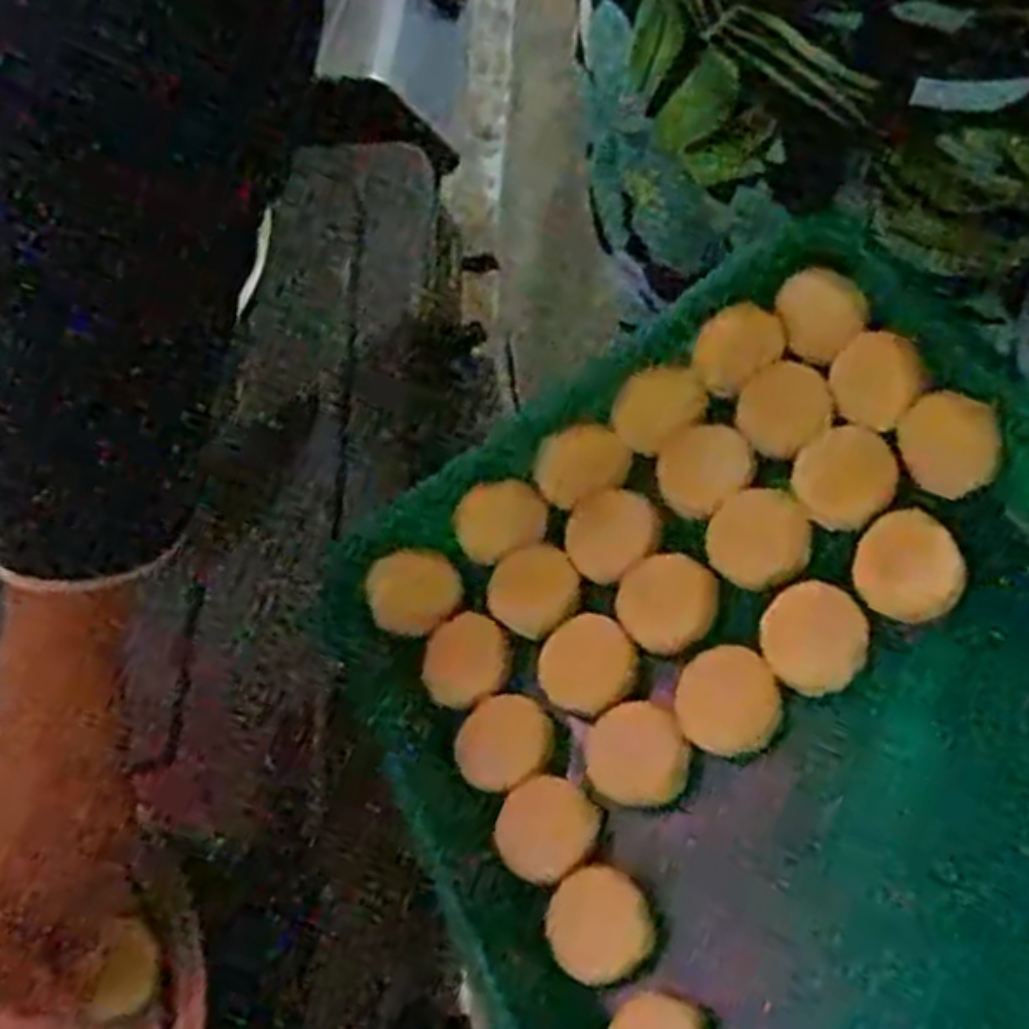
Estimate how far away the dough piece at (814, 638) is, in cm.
44.1
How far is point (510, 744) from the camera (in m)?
0.477
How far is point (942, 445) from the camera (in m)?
0.438
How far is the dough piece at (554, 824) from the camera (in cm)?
45.8
